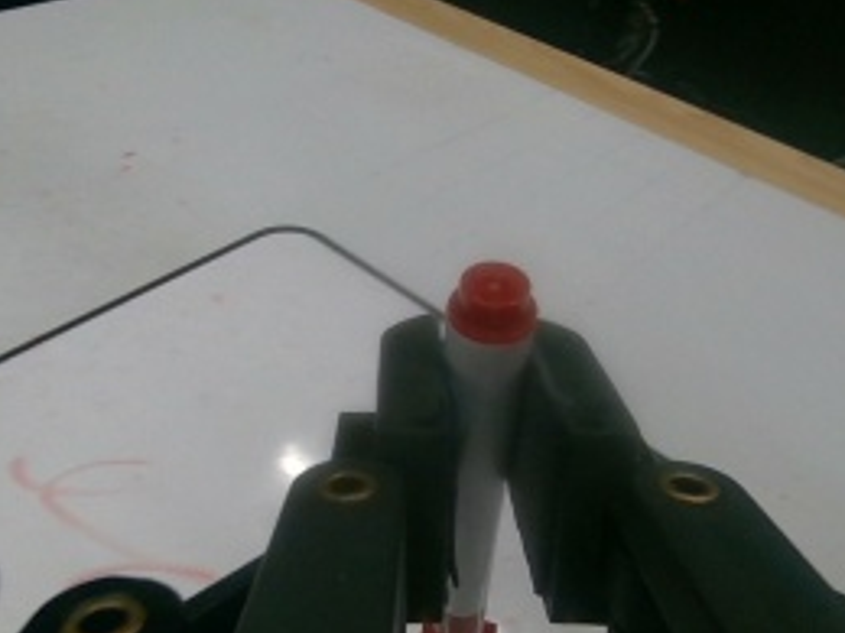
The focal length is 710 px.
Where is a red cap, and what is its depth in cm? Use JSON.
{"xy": [492, 313], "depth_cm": 8.8}
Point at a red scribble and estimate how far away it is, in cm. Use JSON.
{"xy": [53, 491], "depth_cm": 19.1}
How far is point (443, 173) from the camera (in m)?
0.334
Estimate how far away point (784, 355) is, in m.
0.265
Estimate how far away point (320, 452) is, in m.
0.210
